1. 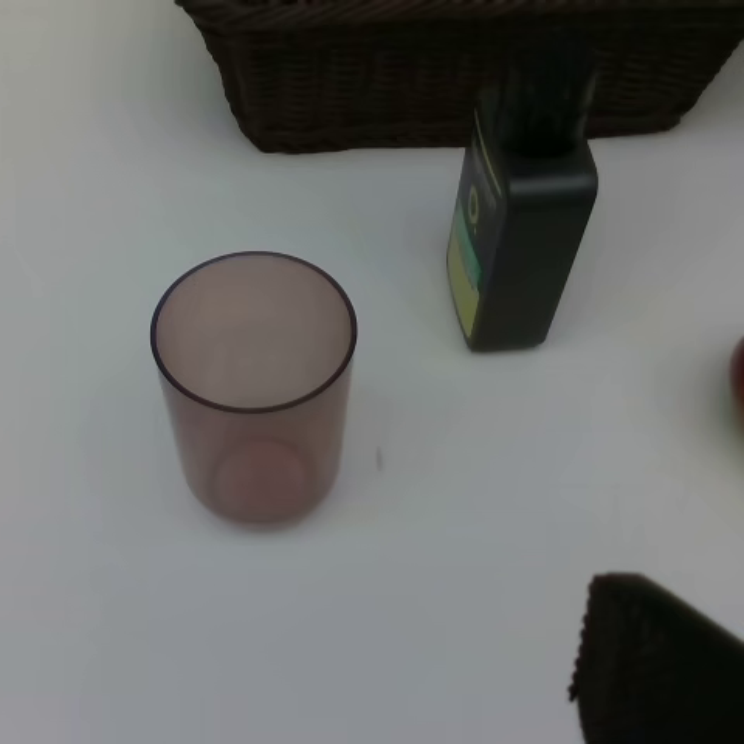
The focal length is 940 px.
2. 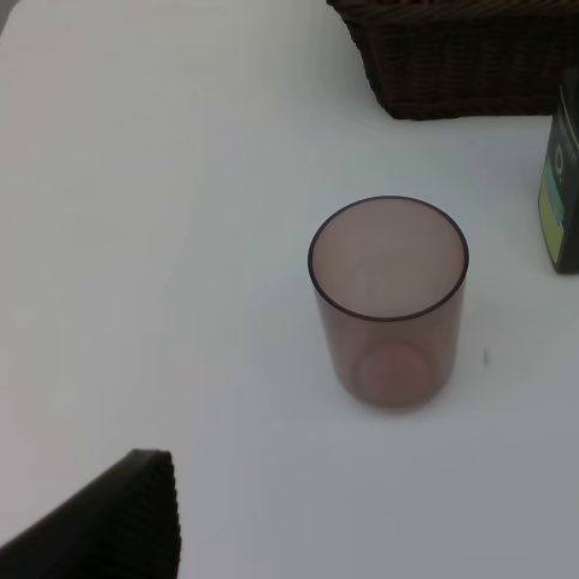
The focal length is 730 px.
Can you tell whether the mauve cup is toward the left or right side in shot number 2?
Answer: Right
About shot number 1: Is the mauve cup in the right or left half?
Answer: Left
